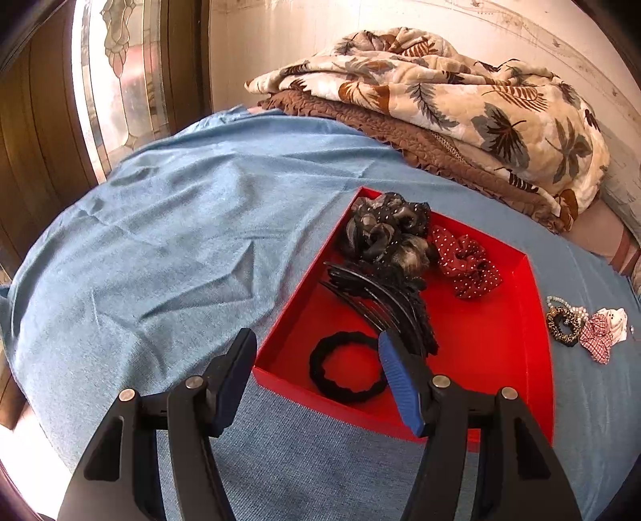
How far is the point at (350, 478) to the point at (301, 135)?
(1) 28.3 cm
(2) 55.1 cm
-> 2
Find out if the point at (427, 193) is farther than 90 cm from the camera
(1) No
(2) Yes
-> 1
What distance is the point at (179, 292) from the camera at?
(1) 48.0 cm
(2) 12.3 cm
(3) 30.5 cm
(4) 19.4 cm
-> 4
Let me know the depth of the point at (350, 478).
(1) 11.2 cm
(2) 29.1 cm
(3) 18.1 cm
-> 1
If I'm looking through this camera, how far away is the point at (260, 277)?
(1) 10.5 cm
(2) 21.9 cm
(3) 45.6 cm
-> 2
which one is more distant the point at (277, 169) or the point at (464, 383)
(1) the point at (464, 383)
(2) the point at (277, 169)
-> 2
